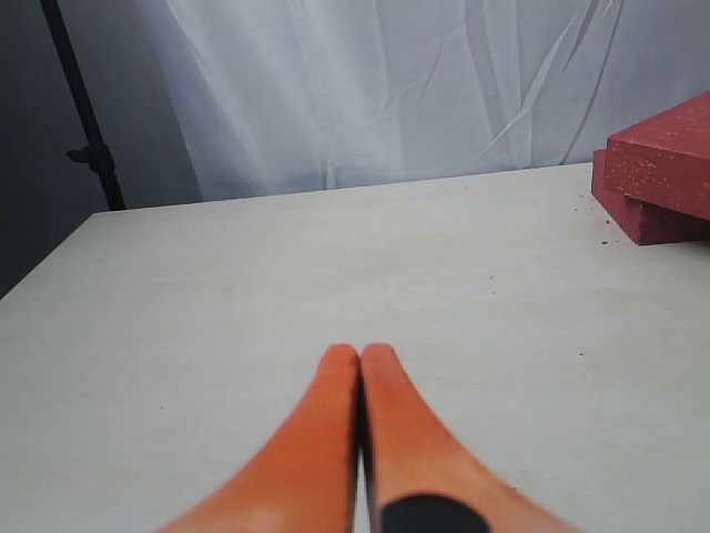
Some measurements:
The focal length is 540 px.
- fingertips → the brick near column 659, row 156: 436 millimetres
